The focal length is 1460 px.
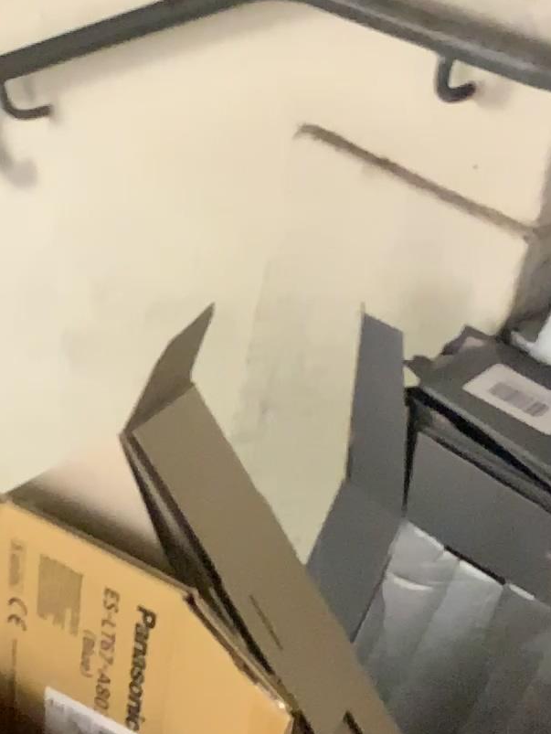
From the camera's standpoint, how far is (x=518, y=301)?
1500mm

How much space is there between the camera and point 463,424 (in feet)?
4.40

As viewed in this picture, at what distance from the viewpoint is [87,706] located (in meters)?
1.05

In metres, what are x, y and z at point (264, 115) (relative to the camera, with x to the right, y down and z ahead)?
(-0.01, -0.28, 1.68)

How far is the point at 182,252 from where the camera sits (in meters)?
1.83

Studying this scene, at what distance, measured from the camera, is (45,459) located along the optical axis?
2139mm

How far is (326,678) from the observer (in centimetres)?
114

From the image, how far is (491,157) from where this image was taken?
149 cm

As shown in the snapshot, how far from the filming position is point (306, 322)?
170 centimetres

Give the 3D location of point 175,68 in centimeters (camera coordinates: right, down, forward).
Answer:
(-12, -36, 177)

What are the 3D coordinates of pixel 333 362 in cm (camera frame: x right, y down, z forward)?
(7, 0, 169)

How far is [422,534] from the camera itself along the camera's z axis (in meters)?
1.41
